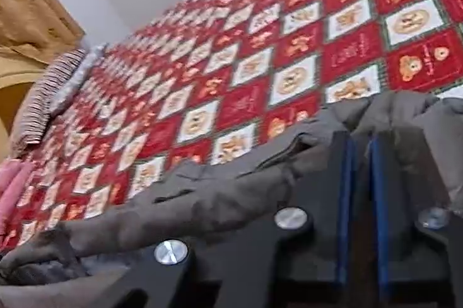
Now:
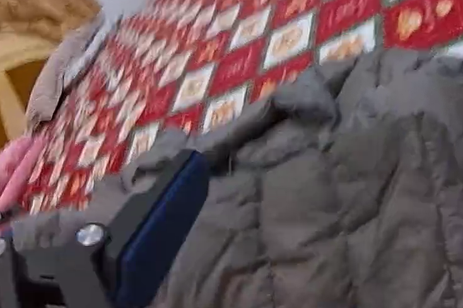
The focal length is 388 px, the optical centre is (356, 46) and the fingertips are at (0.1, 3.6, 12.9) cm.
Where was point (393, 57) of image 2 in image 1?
[403, 99]
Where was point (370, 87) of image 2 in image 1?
[384, 125]
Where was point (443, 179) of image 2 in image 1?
[455, 202]
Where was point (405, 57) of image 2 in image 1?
[413, 98]
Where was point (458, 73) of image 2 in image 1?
[462, 113]
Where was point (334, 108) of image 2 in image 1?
[351, 143]
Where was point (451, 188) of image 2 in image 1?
[461, 208]
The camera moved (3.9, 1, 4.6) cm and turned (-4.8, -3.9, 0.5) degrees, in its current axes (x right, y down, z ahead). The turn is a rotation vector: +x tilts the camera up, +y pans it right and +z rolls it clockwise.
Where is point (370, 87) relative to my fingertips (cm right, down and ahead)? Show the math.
Match in image 1: (384, 125)
Lens distortion: small
Without the rotation = (384, 125) rotated by (4.8, 3.9, -0.5) degrees = (411, 92)
Disparity in x = 411 - 370 = 41 px
Pixels from centre = 411 - 356 = 55 px
Depth = (focal length × move right - pixels from centre × move ahead) / disparity = (388 × 3.9 - 55 × 4.6) / 41 = (1513.2 - 253) / 41 = 1260.2 / 41 = 30.7 cm
Right of the camera = (x - centre x) × depth / focal length = (370 - 356) × 30.7 / 388 = 1.1 cm
Down from the camera = (y - centre y) × depth / focal length = (87 - 46) × 30.7 / 388 = 3.2 cm
Offset = (right, down, depth) - fingertips = (1.1, 3.2, 30.7) - (0.1, 3.6, 12.9) = (1.0, -0.4, 17.8) cm
Would closing now pinch that exact spot? no
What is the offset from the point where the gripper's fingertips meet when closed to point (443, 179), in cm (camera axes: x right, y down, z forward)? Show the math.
Match in image 1: (455, 202)
Lens distortion: too large to triangulate
Estimated depth ≈ 19.3 cm
Right of the camera ≈ 4.6 cm
Down from the camera ≈ 7.1 cm
Offset = (right, down, depth) - fingertips = (4.6, 7.1, 19.3) - (0.1, 3.6, 12.9) = (4.5, 3.5, 6.4) cm
Would closing now pinch that exact spot? no
